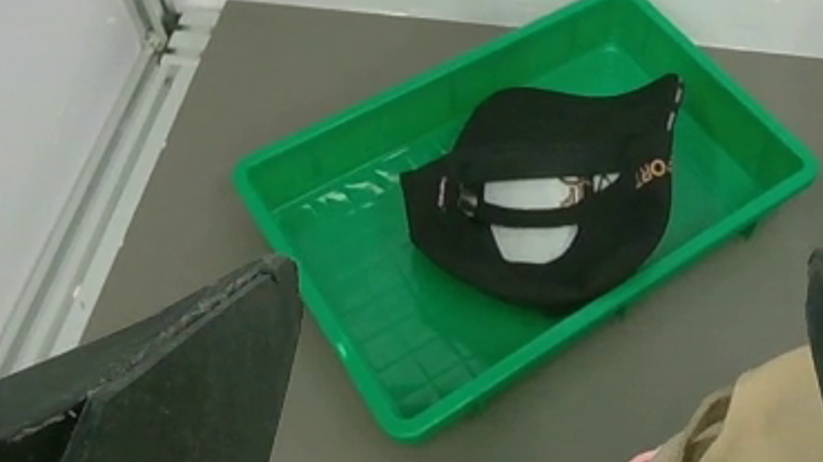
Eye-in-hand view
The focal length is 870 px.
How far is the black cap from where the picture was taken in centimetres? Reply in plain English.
It's about 68.2 centimetres away.

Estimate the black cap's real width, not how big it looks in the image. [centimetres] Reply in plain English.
The black cap: about 18.5 centimetres.

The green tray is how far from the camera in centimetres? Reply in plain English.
About 61.2 centimetres.

